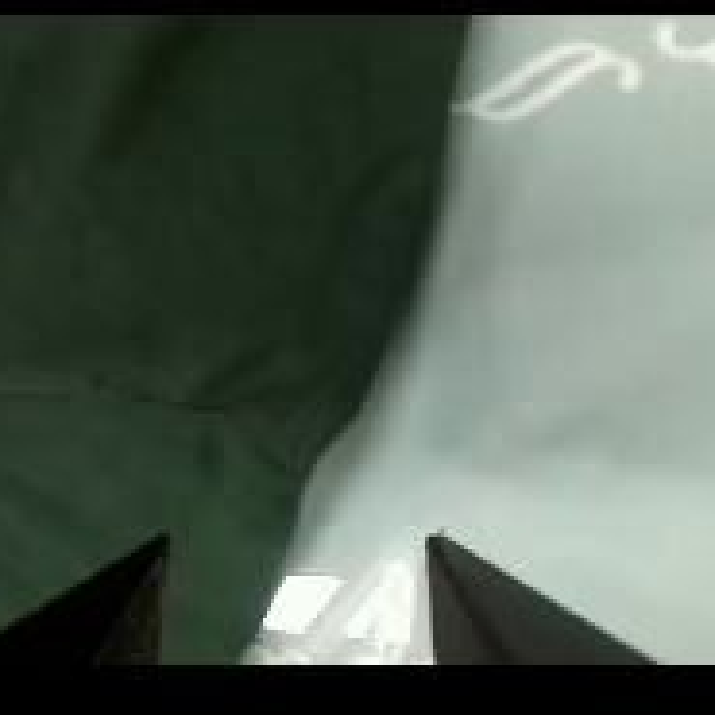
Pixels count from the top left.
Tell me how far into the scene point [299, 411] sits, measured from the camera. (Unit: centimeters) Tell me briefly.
From where the picture was taken, point [299, 411] is about 18.8cm away.
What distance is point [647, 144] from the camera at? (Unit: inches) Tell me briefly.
The depth of point [647, 144] is 5.6in.
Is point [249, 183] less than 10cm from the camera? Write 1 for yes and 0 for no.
0
